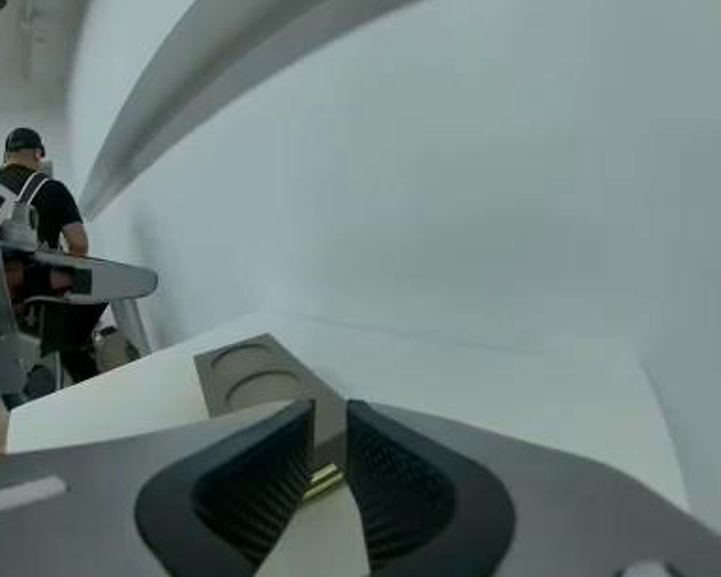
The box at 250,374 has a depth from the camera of 31.6cm.
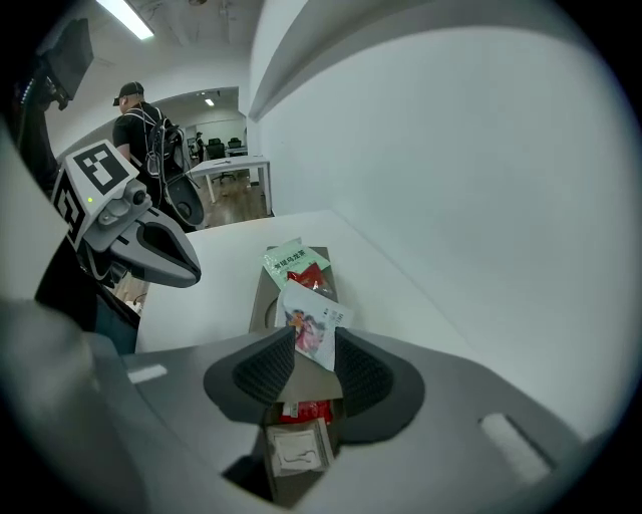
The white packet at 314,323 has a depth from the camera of 16.9cm.
